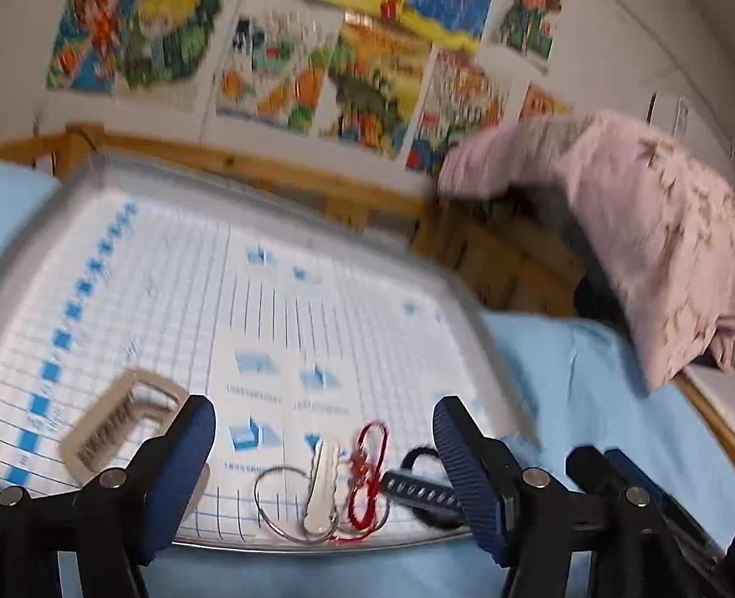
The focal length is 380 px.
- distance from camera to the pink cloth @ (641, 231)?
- About 40.8 cm
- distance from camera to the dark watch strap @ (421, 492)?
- About 18.2 cm
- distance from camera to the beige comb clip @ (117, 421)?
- About 12.6 cm
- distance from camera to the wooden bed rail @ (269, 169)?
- About 89.6 cm
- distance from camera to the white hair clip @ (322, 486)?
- About 17.3 cm
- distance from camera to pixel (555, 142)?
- About 56.0 cm
